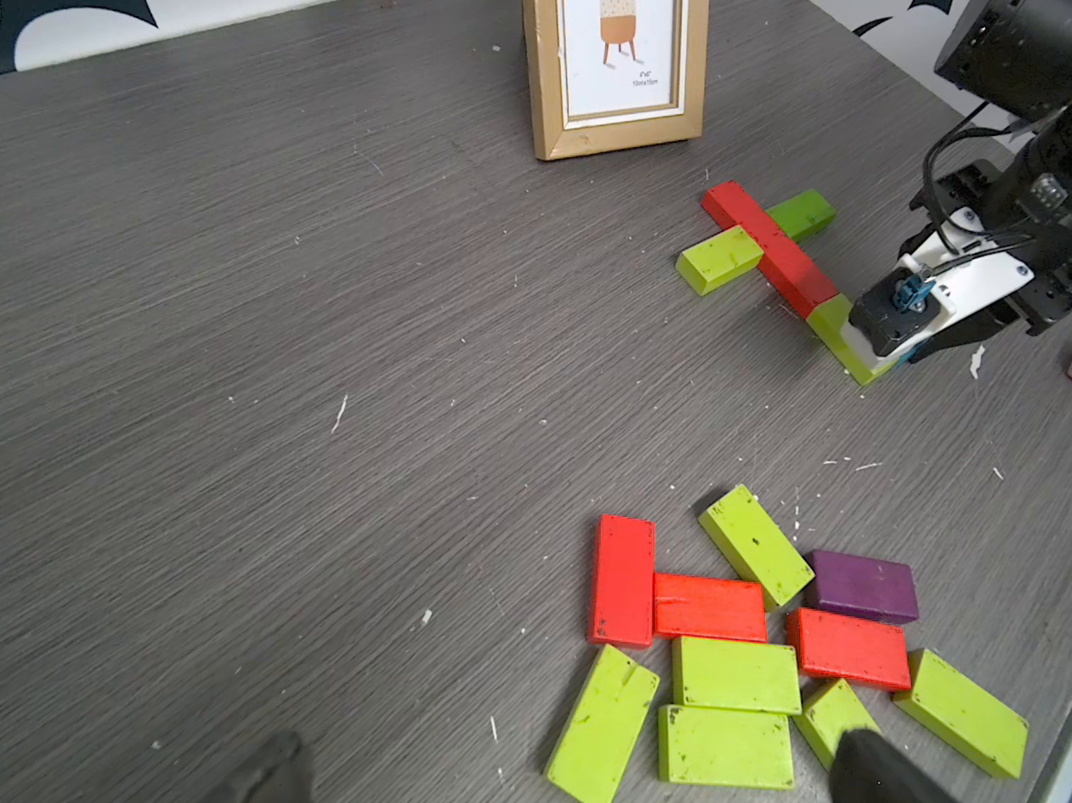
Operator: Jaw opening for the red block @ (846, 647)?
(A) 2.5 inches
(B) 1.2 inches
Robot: B
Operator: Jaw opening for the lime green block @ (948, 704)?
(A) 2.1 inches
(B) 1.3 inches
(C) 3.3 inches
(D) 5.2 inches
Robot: B
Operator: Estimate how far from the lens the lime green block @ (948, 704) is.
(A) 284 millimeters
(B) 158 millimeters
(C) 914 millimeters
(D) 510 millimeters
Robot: A
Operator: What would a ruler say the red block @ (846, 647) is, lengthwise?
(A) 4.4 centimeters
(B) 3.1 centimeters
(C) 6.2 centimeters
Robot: C
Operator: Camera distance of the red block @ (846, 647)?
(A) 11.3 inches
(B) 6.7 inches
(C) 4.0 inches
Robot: A
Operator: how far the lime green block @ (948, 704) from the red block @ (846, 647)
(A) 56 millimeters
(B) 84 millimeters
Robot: A
